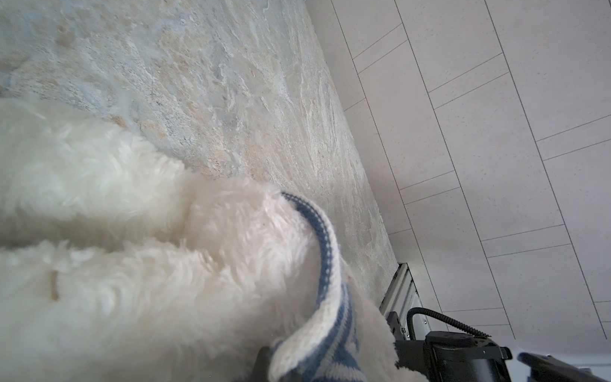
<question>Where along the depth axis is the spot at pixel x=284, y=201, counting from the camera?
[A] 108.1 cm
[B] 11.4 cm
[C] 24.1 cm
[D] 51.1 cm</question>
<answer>B</answer>
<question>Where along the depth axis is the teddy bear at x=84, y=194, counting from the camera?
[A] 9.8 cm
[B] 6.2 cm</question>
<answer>A</answer>
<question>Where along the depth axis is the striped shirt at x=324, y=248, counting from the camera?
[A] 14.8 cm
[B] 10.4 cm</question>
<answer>B</answer>
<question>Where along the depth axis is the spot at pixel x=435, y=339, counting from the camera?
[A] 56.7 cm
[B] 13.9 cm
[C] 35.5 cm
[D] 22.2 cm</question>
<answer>C</answer>
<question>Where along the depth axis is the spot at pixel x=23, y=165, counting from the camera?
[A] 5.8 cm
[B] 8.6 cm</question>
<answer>B</answer>
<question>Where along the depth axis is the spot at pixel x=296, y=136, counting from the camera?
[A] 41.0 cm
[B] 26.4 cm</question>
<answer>A</answer>
